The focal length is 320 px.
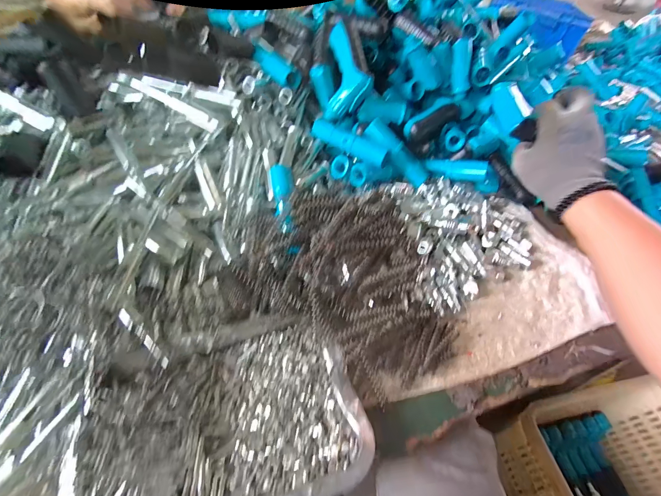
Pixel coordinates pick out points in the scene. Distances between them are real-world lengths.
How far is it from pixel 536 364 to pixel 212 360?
374mm

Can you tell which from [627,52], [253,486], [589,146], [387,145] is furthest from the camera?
[627,52]

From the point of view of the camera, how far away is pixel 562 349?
37.9cm

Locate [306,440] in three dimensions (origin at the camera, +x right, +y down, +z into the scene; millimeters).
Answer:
(-22, 180, 293)

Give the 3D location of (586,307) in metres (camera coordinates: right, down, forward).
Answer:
(0.349, 0.081, 0.417)

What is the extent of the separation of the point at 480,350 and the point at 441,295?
8.0 centimetres

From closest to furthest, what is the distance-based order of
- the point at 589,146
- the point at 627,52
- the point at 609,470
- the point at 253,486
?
the point at 253,486
the point at 589,146
the point at 609,470
the point at 627,52

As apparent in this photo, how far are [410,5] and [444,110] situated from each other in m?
0.19

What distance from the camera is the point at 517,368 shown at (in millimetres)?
361

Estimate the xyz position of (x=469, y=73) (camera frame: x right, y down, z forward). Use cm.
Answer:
(22.7, -28.3, 51.8)

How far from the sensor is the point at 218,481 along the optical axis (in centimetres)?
27.5

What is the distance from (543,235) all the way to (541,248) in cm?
2.7

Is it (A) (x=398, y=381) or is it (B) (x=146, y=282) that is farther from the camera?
(B) (x=146, y=282)

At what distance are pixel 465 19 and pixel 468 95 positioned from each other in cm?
16.4

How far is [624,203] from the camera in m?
0.33

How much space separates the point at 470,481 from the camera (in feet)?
1.18

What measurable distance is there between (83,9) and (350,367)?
4.558 ft

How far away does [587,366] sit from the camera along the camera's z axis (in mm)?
370

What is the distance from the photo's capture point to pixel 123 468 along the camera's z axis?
0.879 ft

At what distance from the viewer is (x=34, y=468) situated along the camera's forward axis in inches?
10.68

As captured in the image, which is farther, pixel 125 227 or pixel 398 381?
pixel 125 227

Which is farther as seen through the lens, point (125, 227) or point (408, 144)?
point (408, 144)

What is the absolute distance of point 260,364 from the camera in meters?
0.34
